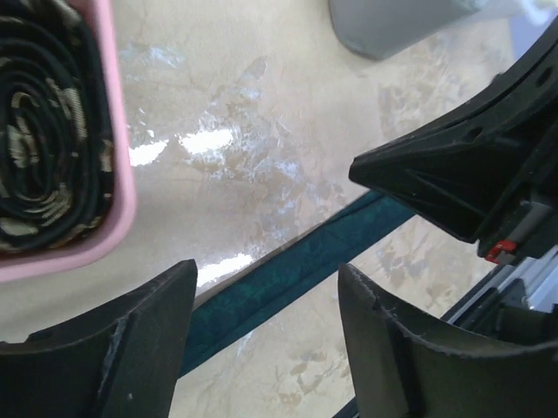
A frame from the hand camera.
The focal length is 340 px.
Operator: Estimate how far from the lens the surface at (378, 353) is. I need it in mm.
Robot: around 86 millimetres
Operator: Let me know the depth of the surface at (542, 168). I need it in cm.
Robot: around 13.6 centimetres
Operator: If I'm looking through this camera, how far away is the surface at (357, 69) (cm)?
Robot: around 35.8 centimetres
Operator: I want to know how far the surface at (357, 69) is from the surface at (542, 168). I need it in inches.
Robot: around 10.3 inches
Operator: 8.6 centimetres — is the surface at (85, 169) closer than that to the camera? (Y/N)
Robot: N
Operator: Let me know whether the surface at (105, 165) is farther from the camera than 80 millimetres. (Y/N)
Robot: Y
